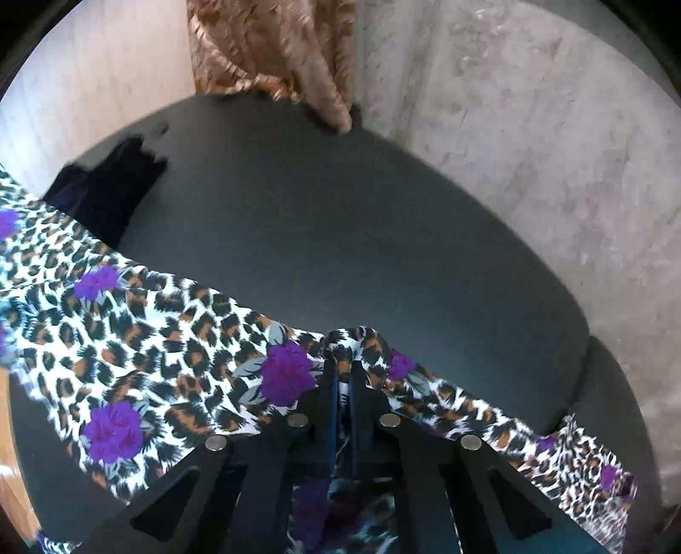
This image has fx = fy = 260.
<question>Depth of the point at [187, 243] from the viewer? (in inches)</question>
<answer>Roughly 8.1 inches from the viewpoint.</answer>
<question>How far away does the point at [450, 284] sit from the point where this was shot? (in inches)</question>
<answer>It's about 8.2 inches away.</answer>
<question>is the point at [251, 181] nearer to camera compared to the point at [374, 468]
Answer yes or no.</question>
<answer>no</answer>
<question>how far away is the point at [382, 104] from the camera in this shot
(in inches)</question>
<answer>Somewhere near 11.8 inches.</answer>
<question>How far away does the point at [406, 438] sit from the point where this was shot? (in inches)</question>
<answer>Somewhere near 2.8 inches.</answer>
